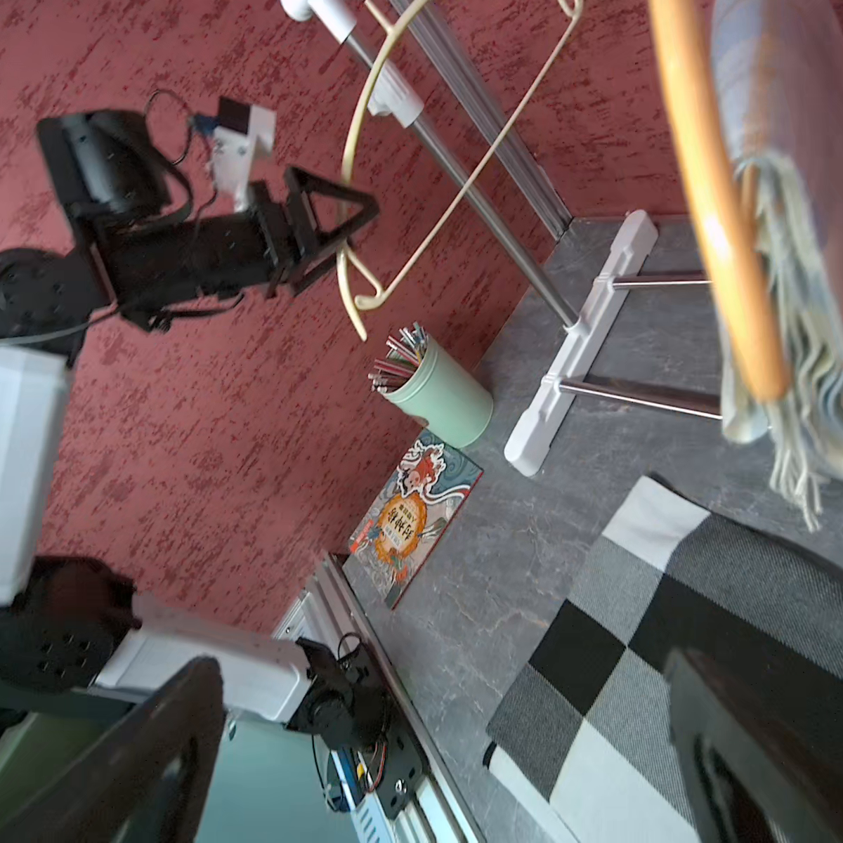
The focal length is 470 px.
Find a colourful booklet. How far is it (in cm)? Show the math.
Pixel: (430, 484)
Edges: (370, 576), (453, 448)
Size in pixels = sqrt((453 - 370)^2 + (576 - 448)^2) = 153 px
Actual size: about 23.0 cm
Distance from the camera = focal length * actual size / size in pixels = 470 * 23.0 / 153 = 70.7 cm
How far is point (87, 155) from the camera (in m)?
0.318
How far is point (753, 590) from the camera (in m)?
0.399
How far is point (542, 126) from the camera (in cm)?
73.9
